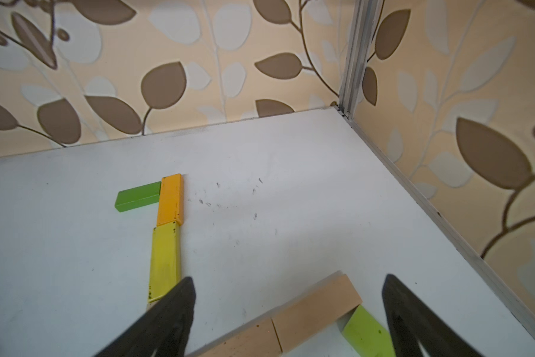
Q1. To center the plain beige block seen at 333,299 on the gripper's axis, what sideways and vertical motion is required? [m] Roughly is fine. Reply in plain English.
A1. The offset is 0.05 m right and 0.12 m down.

Q2. How far apart are the jaw tips and the orange block seen at 171,205? [m] Roughly is fine. Reply in plain English.
A2. I estimate 0.26 m.

Q3. I need the approach-axis distance from the fingertips to the plain beige block seen at 333,299. [m] Roughly is fine. Reply in plain English.
A3. 0.07 m from the fingertips.

